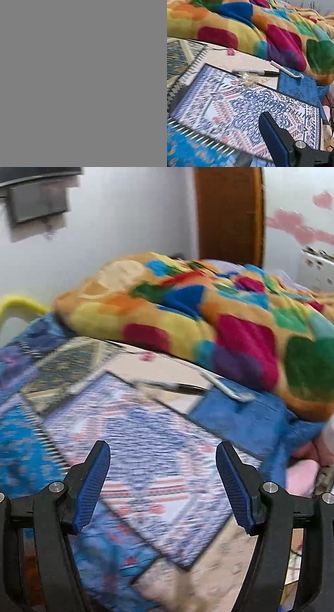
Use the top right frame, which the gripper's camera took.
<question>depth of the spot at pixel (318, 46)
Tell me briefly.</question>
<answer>Close to 50.9 cm.</answer>
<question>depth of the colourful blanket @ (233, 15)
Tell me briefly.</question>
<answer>Close to 51.0 cm.</answer>
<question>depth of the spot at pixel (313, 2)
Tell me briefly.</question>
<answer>Close to 183.7 cm.</answer>
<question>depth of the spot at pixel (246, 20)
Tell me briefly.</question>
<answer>Close to 50.1 cm.</answer>
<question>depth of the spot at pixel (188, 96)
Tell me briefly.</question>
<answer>Close to 28.6 cm.</answer>
